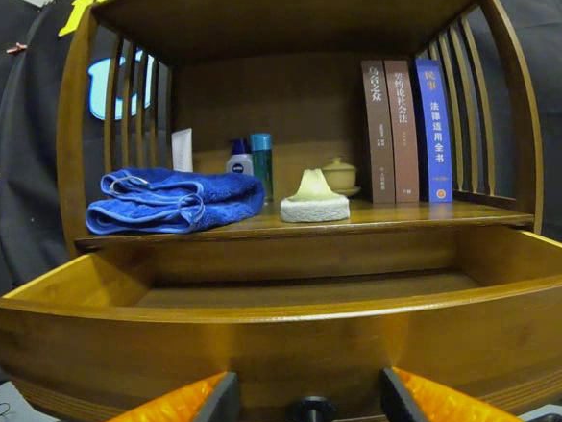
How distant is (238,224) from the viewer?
1.126 ft

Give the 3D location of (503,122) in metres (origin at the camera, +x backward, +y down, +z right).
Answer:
(-0.771, -0.347, 0.681)

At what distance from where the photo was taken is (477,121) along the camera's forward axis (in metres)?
0.401

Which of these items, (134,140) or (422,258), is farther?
(134,140)

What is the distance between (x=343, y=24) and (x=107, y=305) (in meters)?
0.608

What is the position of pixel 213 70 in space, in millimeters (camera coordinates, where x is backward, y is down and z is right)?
(-612, -352, -150)

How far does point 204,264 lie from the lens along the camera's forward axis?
44.9 cm

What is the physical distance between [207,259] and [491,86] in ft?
3.240

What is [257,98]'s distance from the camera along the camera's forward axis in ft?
2.014

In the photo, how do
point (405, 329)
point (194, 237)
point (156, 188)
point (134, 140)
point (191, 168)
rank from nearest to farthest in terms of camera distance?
point (405, 329) < point (194, 237) < point (156, 188) < point (134, 140) < point (191, 168)

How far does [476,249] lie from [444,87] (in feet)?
1.000

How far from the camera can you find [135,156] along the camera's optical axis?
0.491 m

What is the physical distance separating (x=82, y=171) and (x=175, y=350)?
30.6 cm

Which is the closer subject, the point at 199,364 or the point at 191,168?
the point at 199,364

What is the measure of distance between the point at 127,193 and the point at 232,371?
0.293 m

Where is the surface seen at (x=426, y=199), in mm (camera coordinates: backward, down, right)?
(-445, -25, 219)

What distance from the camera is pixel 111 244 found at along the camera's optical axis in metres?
0.310

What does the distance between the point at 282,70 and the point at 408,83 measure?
280 mm

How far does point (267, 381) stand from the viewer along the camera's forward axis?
0.421 ft

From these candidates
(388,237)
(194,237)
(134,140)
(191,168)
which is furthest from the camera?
(191,168)

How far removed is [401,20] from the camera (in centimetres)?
41.8

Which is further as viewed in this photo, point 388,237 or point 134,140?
point 134,140

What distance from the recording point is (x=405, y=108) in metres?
0.436
